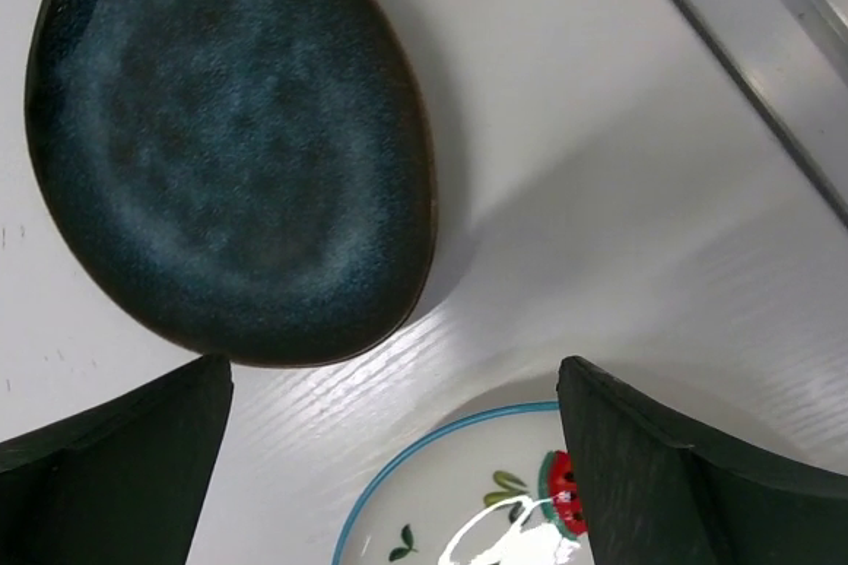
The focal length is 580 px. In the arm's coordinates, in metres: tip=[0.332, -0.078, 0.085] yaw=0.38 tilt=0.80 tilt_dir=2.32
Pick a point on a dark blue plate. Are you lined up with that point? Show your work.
Dark blue plate: pixel (228, 126)
Going straight down, the gripper lands at: (466, 321)
Offset right in the image ≈ -0.094 m
Offset up in the image ≈ 0.074 m
Image right, in the arm's axes = (cos(yaw), sin(yaw)) = (cos(0.38), sin(0.38)) = (0.929, 0.371)
Image up, in the arm's axes = (-sin(yaw), cos(yaw)) = (-0.371, 0.929)
Move = offset right × image right + offset up × image up = -0.094 × (0.929, 0.371) + 0.074 × (-0.371, 0.929) = (-0.115, 0.034) m
New position = tip + move = (0.332, -0.078) + (-0.115, 0.034) = (0.217, -0.044) m
Distance to move = √((-0.115)² + 0.034²) = 0.120 m
Lined up (within 0.02 m)? 0.120 ≥ 0.02, so no
